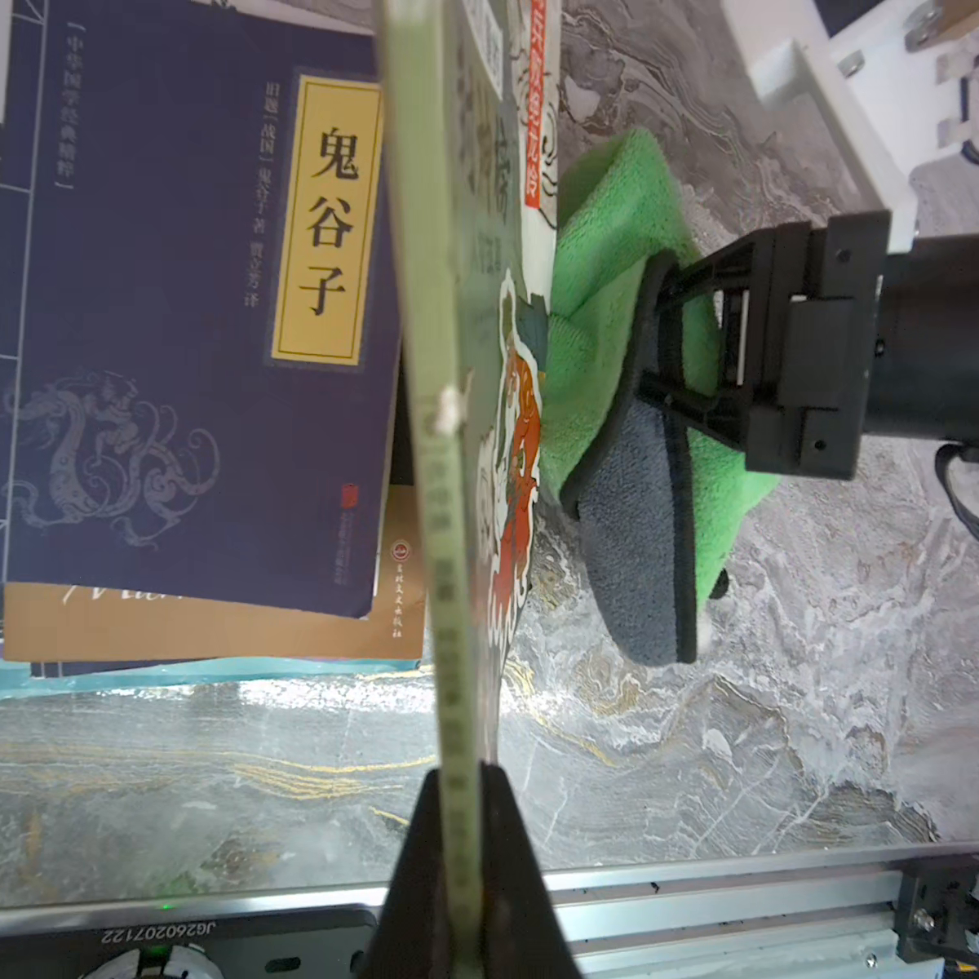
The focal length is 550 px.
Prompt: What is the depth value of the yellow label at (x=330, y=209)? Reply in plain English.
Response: The yellow label at (x=330, y=209) sits 0.182m from the camera.

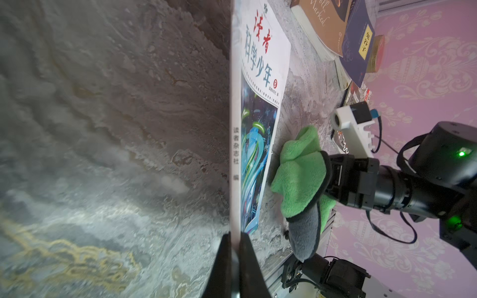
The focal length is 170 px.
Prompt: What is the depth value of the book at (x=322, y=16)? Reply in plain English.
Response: The book at (x=322, y=16) sits 0.266m from the camera.

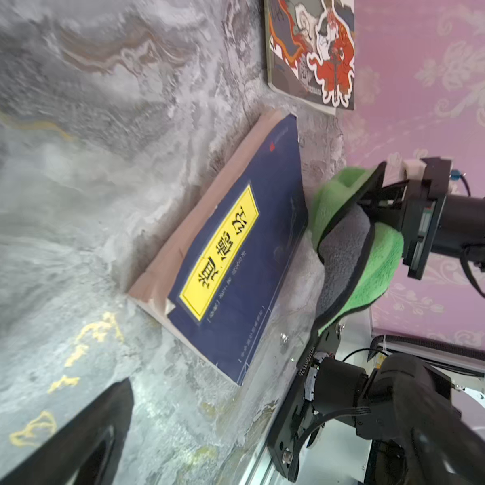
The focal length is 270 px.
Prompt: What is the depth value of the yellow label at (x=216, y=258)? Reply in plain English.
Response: The yellow label at (x=216, y=258) sits 0.192m from the camera.

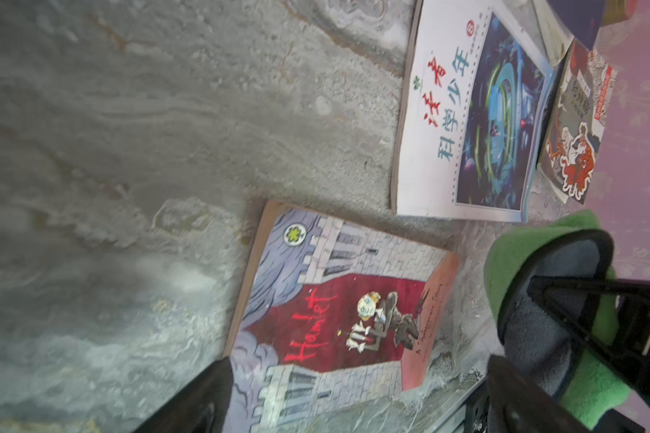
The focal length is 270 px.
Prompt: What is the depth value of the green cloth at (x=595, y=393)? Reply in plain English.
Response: The green cloth at (x=595, y=393) sits 0.186m from the camera.

